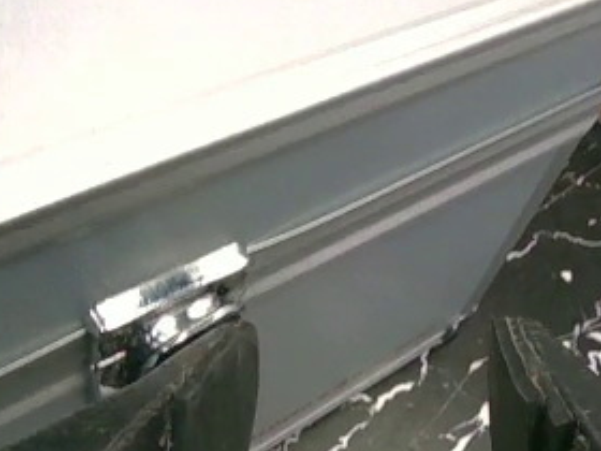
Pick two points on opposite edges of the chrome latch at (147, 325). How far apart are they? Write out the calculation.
Physical span: about 2.8 cm
Edge pixels: (89, 355), (245, 277)
Span in pixels = sqrt((245 - 89)^2 + (355 - 277)^2) = 174 px
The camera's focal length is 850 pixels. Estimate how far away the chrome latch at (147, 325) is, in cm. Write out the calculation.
Distance from the camera = focal length * physical span / span in pixels = 850 * 2.8 / 174 = 13.7 cm
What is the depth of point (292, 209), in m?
0.149
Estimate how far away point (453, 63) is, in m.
0.149
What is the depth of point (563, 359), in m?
0.119
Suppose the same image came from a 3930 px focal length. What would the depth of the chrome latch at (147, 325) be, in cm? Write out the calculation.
Distance from the camera = focal length * physical span / span in pixels = 3930 * 2.8 / 174 = 63.2 cm
